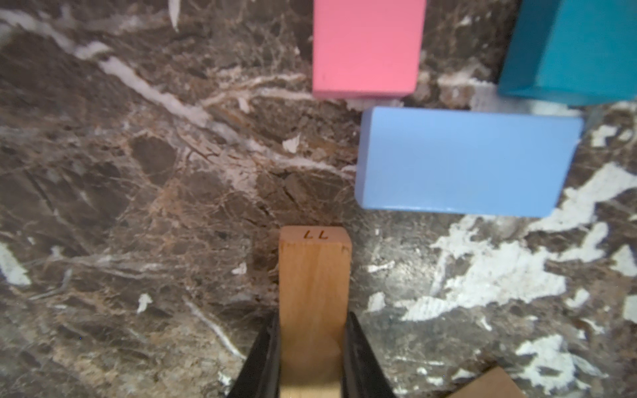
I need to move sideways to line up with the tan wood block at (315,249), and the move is 0.001 metres to the right.
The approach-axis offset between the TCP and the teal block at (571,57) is 0.006 metres.
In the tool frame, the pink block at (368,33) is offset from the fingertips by 0.015 metres to the right, 0.098 metres up and 0.008 metres forward.
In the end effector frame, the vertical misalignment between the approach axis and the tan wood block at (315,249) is 0.040 metres up.
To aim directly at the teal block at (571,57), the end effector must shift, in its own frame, up.
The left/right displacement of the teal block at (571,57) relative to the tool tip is 0.069 metres to the right.
